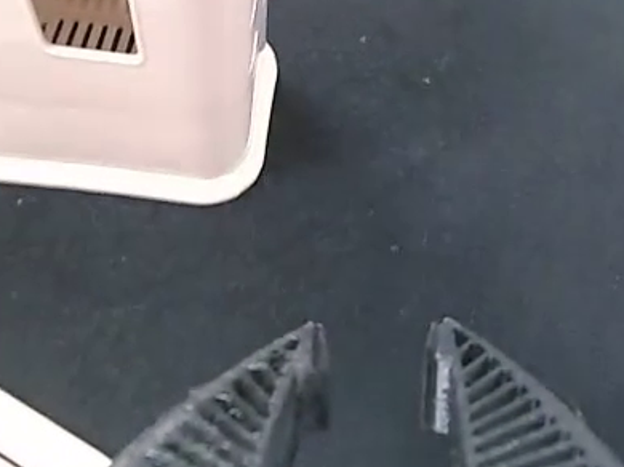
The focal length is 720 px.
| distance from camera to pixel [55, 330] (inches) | 7.7 |
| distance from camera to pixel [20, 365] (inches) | 7.6 |
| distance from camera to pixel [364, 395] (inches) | 7.4 |
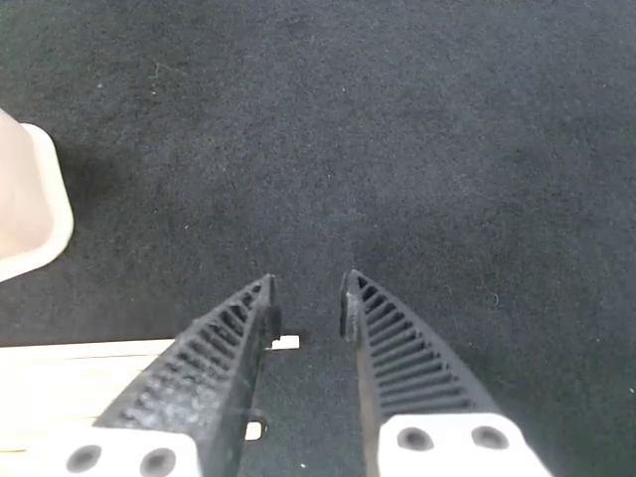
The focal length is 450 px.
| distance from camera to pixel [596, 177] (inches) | 7.5 |
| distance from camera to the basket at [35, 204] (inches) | 7.2 |
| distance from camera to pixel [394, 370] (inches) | 3.8 |
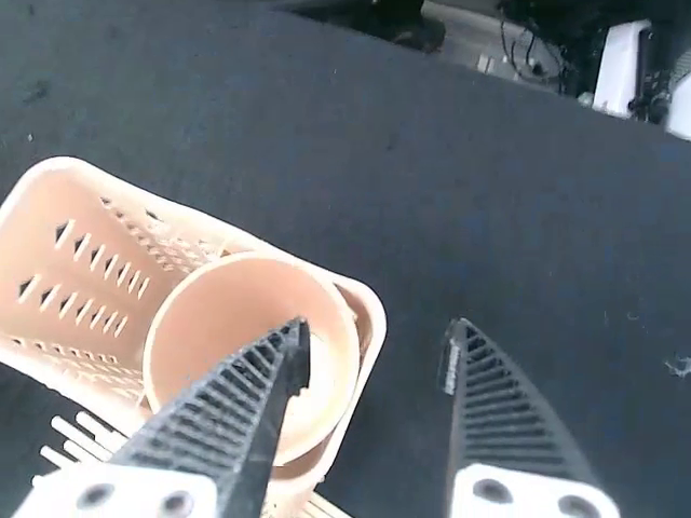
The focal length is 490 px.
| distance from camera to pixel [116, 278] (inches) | 9.9 |
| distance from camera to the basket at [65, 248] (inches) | 8.3 |
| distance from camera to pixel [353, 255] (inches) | 13.3 |
